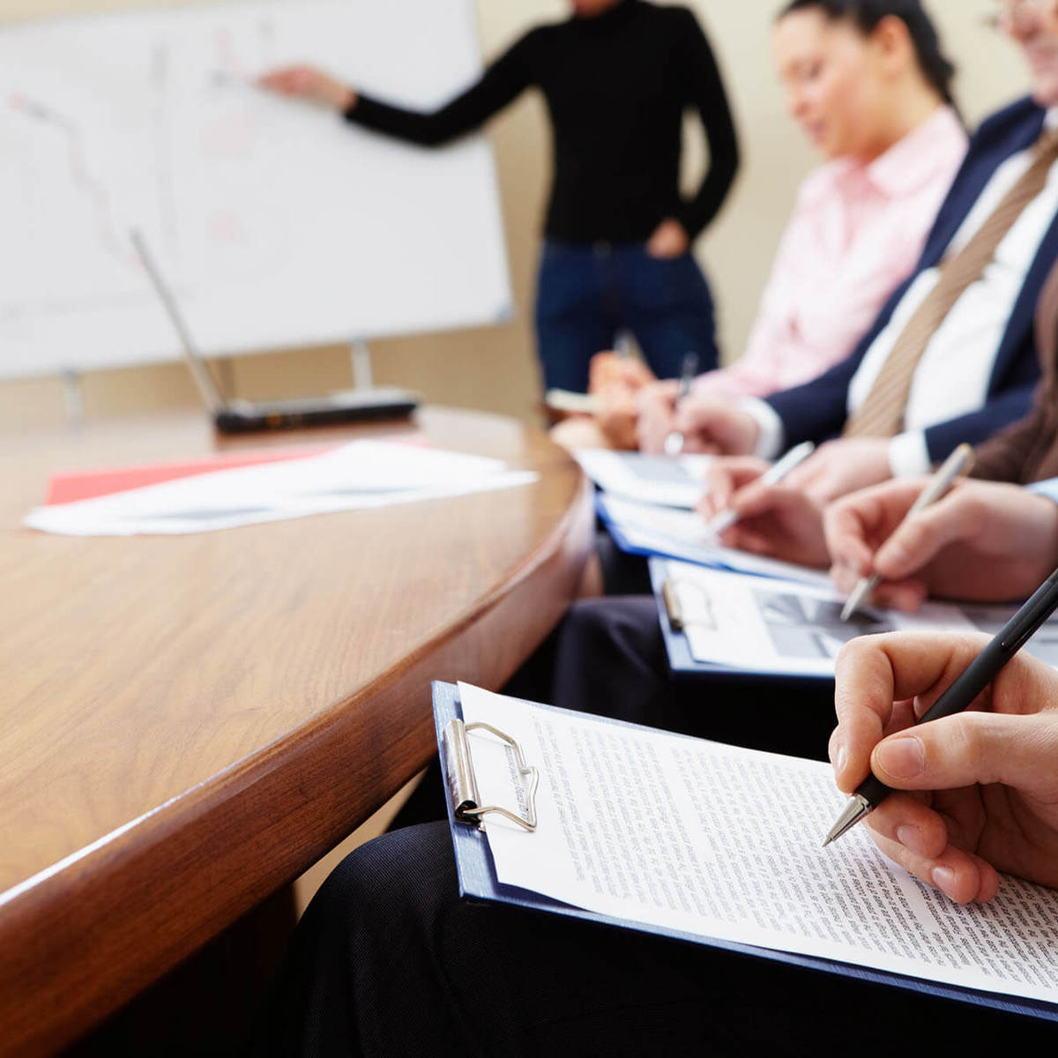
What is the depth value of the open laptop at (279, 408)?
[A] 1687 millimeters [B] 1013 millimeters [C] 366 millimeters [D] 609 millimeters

[A] 1687 millimeters

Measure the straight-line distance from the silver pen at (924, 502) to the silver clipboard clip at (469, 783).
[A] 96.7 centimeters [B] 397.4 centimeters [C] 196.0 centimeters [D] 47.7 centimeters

[D] 47.7 centimeters

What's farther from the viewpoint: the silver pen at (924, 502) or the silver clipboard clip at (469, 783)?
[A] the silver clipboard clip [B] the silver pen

[B] the silver pen

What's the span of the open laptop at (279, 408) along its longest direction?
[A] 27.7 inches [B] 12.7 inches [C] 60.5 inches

[B] 12.7 inches

